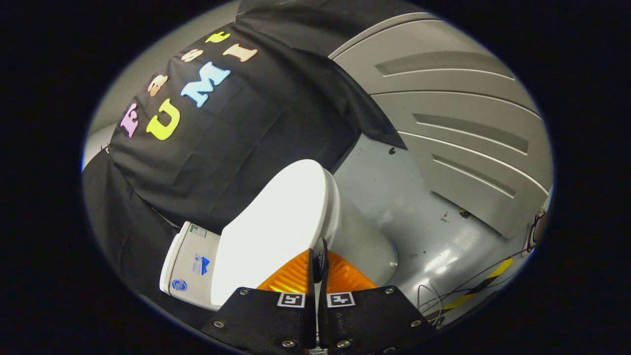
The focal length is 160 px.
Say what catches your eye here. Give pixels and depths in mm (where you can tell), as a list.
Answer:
- black cloth wall (236, 148): 913 mm
- white toilet (345, 236)

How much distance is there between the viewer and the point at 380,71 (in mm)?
173

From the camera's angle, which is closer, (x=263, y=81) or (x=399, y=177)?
(x=399, y=177)

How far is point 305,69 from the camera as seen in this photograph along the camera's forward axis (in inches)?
31.63

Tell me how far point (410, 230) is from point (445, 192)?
188 mm

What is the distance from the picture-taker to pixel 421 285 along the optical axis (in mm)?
309

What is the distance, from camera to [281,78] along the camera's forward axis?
2.731ft

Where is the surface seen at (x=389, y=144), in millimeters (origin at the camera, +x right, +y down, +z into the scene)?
(351, -229, 741)

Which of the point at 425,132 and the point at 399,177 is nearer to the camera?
the point at 425,132

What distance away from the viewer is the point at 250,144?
0.930 m

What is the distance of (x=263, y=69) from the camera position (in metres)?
0.772

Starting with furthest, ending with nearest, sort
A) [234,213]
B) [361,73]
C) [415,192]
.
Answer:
[234,213]
[415,192]
[361,73]

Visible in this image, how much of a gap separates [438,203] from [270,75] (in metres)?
1.211

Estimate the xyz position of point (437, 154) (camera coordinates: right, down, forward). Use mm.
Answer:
(236, -69, 260)

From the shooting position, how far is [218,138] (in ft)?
2.820

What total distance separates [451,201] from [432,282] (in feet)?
0.965

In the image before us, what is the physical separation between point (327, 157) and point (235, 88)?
862mm

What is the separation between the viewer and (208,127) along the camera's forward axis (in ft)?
2.681
